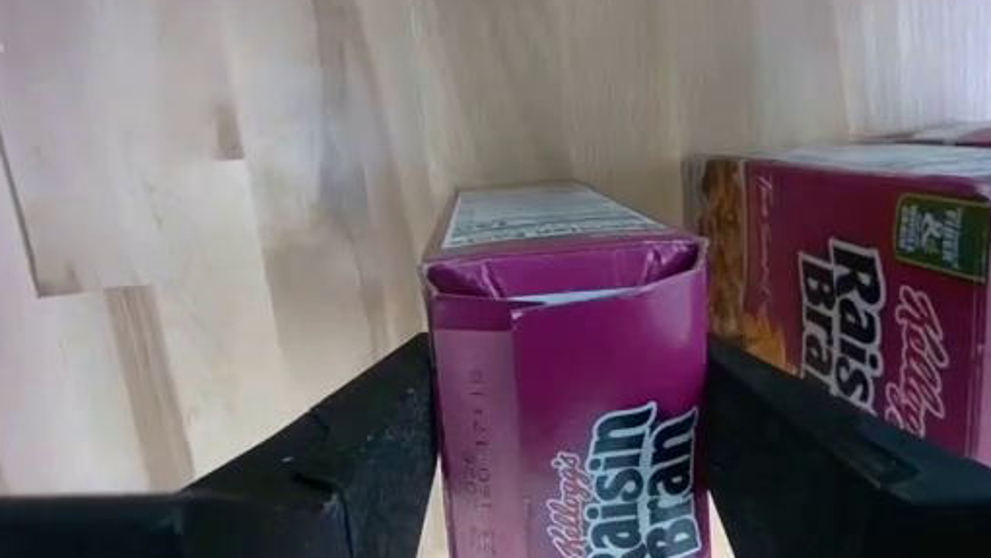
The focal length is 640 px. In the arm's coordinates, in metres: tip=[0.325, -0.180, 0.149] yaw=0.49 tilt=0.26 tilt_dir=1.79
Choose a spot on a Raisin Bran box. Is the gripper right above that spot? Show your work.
Raisin Bran box: pixel (570, 397)
Spot straight below the gripper: (579, 366)
Error right in the image ≈ -0.005 m
Error up in the image ≈ 0.001 m
Image right, in the arm's axes = (cos(yaw), sin(yaw)) = (cos(0.49), sin(0.49)) = (0.882, 0.471)
Image up, in the arm's axes = (-sin(yaw), cos(yaw)) = (-0.471, 0.882)
Move = error right * image right + error up * image up = -0.005 * (0.882, 0.471) + 0.001 * (-0.471, 0.882) = (-0.005, -0.001) m
Target = tip + move = (0.325, -0.180) + (-0.005, -0.001) = (0.320, -0.181) m
Length of the move = sqrt((-0.005)^2 + (-0.001)^2) = 0.005 m
Lined up (within 0.02 m)? 0.005 < 0.02, so yes
